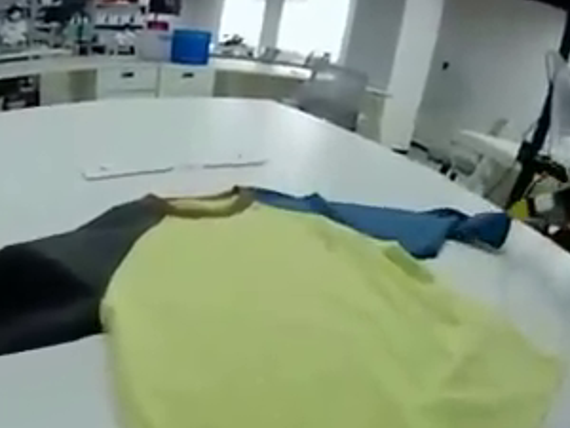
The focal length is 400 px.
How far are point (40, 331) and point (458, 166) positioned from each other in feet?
11.274

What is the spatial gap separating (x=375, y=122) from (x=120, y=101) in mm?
3536

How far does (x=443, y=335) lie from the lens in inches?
12.91

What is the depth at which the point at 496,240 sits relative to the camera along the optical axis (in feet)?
1.812

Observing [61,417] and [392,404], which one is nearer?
[61,417]

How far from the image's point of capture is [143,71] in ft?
7.490

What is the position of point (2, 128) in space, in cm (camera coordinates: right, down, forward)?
(-60.1, -22.1, 70.9)

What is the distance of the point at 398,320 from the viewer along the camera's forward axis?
336 millimetres

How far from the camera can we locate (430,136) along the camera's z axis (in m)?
5.307

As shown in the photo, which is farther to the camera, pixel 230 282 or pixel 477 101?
pixel 477 101

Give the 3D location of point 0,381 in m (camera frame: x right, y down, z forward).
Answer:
(-0.180, 0.098, 0.191)

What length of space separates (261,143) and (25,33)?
5667 mm

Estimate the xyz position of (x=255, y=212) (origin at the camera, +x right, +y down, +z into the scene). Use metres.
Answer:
(-0.035, -0.002, 0.476)

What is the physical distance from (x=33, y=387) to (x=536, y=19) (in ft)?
18.708

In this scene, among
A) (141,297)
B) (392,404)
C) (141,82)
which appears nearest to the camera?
(392,404)

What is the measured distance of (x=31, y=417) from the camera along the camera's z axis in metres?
0.175

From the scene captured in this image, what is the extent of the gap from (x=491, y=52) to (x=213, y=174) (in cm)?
526.4

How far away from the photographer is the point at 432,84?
519.6 centimetres

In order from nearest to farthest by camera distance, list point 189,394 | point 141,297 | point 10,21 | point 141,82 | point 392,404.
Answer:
point 189,394 → point 392,404 → point 141,297 → point 141,82 → point 10,21

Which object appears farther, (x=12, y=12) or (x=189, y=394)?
(x=12, y=12)

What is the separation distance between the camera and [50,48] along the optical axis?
460.7 centimetres

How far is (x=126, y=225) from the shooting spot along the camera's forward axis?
1.276ft

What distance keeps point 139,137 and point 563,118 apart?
37.37 inches
